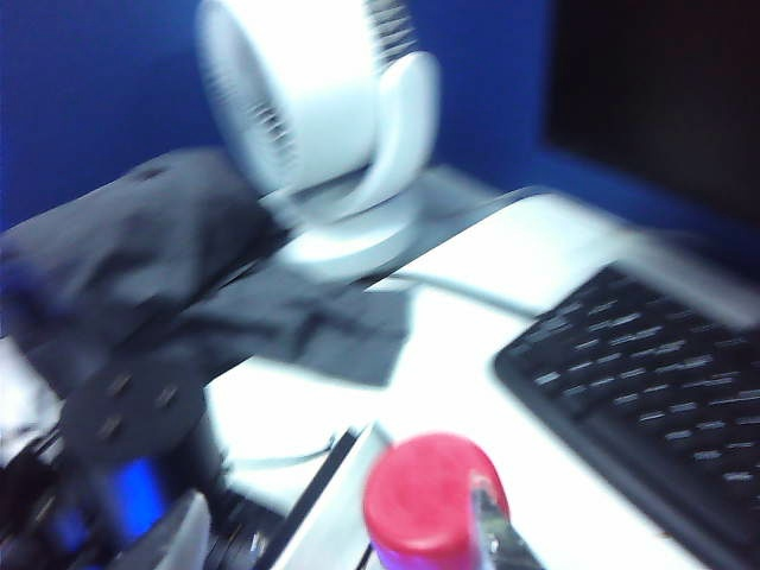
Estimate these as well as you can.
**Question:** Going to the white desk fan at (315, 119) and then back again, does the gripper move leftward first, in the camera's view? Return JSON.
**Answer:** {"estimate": "yes"}

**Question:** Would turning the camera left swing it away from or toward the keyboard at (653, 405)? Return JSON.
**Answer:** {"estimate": "away from"}

